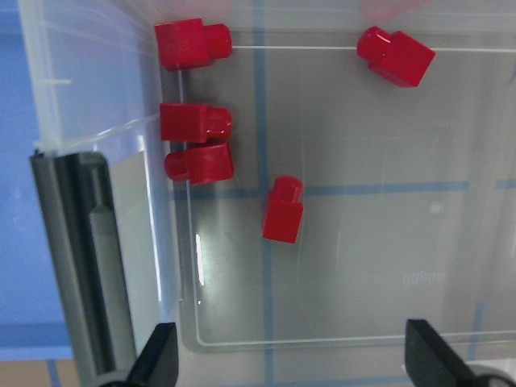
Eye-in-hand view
| the red block at <397, 56> in-plane fingertip correction | right: 97 millimetres, up: 152 millimetres |
| the red block at <397, 56> forward offset from fingertips along the gripper's axis | 160 millimetres |
